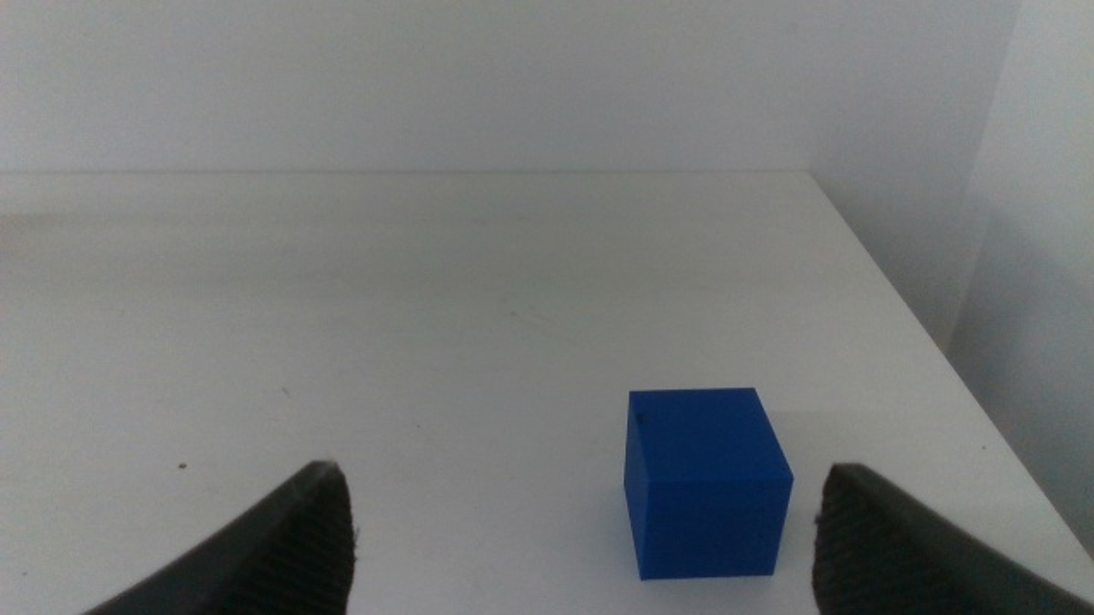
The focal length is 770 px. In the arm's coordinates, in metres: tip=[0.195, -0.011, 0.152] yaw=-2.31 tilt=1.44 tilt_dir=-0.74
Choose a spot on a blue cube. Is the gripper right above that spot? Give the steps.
Blue cube: pixel (705, 482)
Where the gripper would land: below the picture
Gap right in the picture ≈ 0.046 m
Gap up in the picture ≈ 0.111 m
Picture right, in the arm's axes = (cos(yaw), sin(yaw)) = (cos(-2.31), sin(-2.31)) = (-0.674, -0.739)
Picture up, in the arm's axes = (-sin(yaw), cos(yaw)) = (0.739, -0.674)
Move = gap right × picture right + gap up × picture up = 0.046 × (-0.674, -0.739) + 0.111 × (0.739, -0.674) = (0.051, -0.109) m
Target = tip + move = (0.195, -0.011) + (0.051, -0.109) = (0.246, -0.120) m
Distance to move = √(0.051² + (-0.109)²) = 0.120 m
Lined up (within 0.02 m)? 0.120 ≥ 0.02, so no
